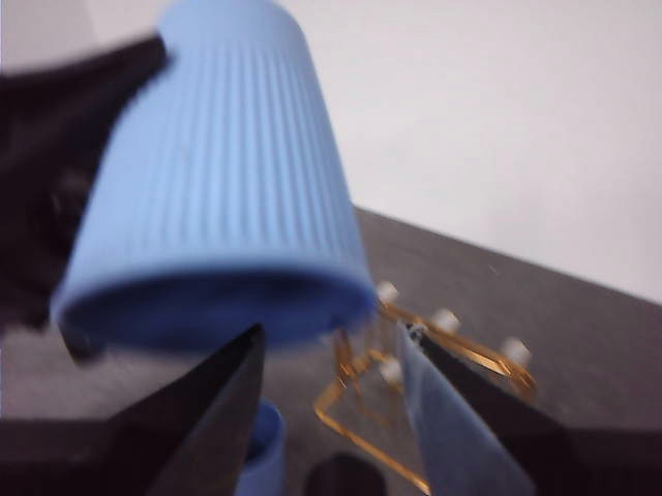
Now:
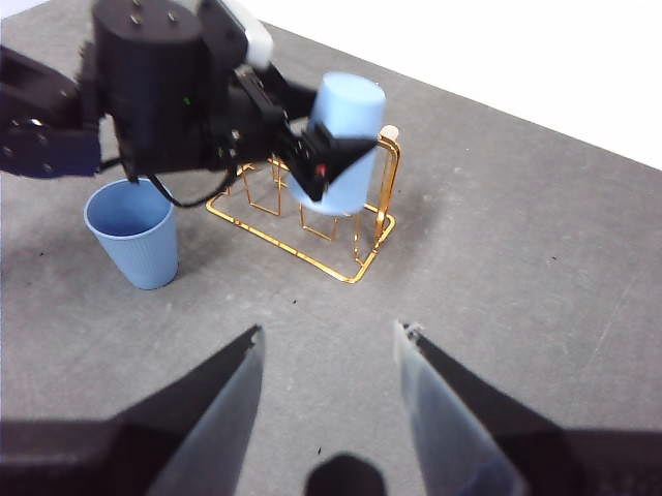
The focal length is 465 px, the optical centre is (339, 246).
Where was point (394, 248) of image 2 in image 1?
hidden
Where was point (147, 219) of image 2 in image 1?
[258, 435]
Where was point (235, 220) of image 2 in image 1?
[345, 432]
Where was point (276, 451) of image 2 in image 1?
out of view
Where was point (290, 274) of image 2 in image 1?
out of view
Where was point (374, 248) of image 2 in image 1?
hidden
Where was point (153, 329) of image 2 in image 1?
out of view
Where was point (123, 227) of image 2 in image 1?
hidden
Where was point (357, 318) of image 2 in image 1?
out of view
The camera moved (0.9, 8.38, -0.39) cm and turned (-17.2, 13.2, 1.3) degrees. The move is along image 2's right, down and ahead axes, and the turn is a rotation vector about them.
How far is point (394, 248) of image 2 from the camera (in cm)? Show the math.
Same point in image 1: hidden, so can't triangulate
Depth by eye ≈ 59.5 cm
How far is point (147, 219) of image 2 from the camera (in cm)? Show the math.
Same point in image 1: (258, 435)
Lens distortion: small
Corrected for the turn = (258, 435) rotated by (17.2, -13.2, -1.3) degrees = (154, 295)
Parallax in y = 295 - 219 = 76 px
Pixels from centre = 295 - 246 = 49 px
Depth = (focal length × move down - pixels from centre × move ahead) / parallax = (465 × 8.38 - 49 × (-0.39)) / 76 = (3896.7 - (-19.11)) / 76 = 3915.81 / 76 = 51.5 cm
